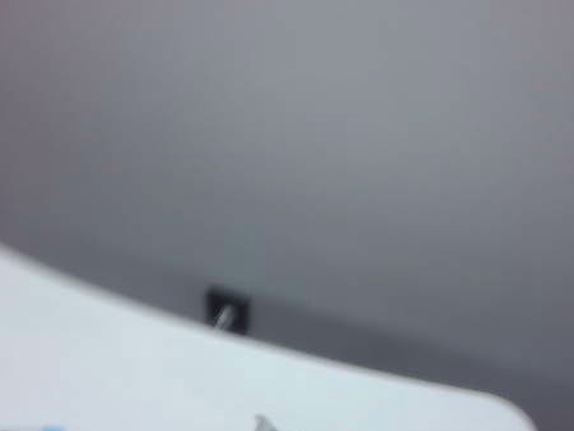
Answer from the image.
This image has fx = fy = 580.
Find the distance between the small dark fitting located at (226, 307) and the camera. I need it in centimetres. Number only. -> 110.6
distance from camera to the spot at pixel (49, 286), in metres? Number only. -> 0.696
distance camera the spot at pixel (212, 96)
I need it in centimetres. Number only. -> 88.1
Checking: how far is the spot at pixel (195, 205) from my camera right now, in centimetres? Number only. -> 100.6
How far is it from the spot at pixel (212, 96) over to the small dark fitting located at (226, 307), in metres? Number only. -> 0.415
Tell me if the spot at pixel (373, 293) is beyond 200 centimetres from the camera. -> No
